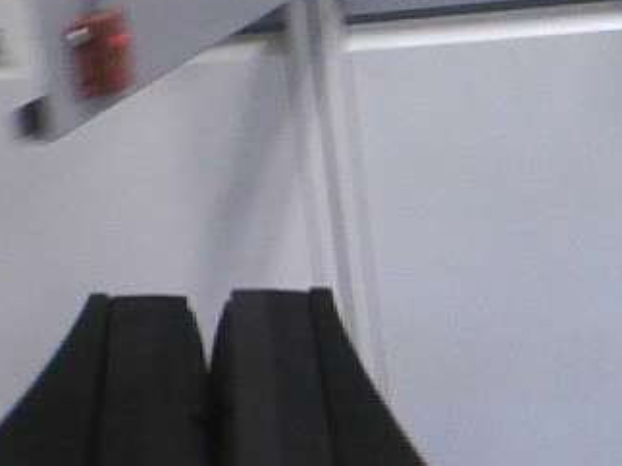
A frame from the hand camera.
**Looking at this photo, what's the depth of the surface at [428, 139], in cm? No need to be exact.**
80 centimetres

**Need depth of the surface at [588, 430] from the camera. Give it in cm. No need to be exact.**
88 centimetres

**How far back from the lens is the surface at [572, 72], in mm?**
750 millimetres

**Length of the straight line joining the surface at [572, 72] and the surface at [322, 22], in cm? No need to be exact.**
20 centimetres

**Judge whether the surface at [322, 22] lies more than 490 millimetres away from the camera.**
Yes

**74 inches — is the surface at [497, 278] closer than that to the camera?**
Yes

